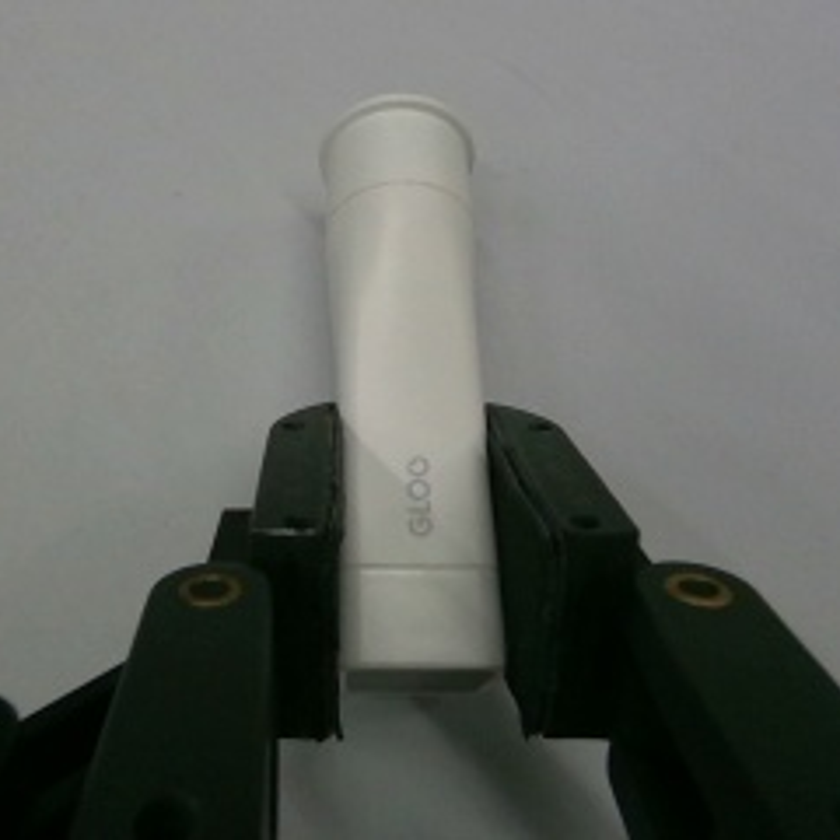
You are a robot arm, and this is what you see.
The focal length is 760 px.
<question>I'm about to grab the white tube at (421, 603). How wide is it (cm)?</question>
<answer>~1.6 centimeters.</answer>
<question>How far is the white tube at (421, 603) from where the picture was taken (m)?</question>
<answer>~0.076 meters.</answer>
